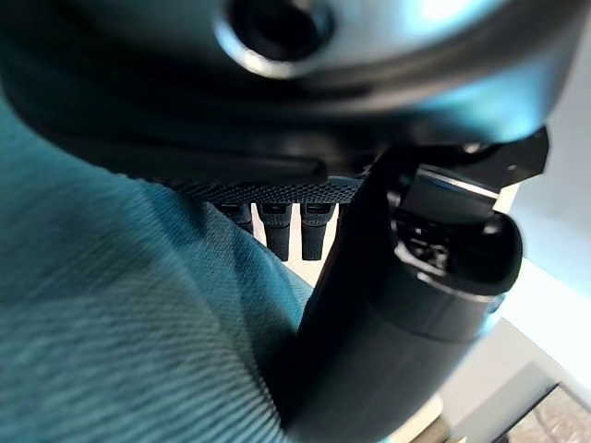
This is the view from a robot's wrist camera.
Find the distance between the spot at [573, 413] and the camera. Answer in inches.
31.3 in
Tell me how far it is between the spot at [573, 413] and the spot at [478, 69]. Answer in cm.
119.0 cm
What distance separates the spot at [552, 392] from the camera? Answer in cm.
83.8 cm
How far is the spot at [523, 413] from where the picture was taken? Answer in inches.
32.6 in
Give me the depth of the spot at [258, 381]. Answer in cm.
6.9 cm
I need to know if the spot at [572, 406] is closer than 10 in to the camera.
No
